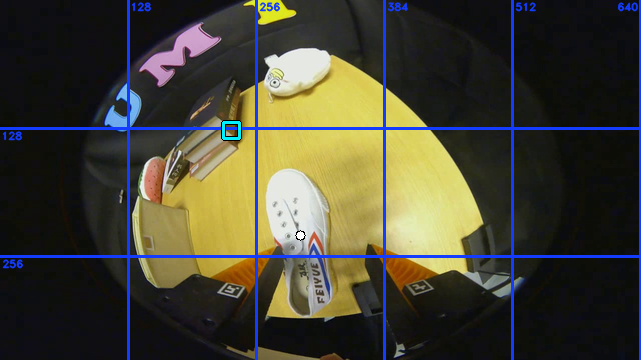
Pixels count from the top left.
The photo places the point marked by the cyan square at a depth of 12.8 inches.
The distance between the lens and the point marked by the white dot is 7.9 inches.
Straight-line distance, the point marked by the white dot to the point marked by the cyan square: 12.7 inches.
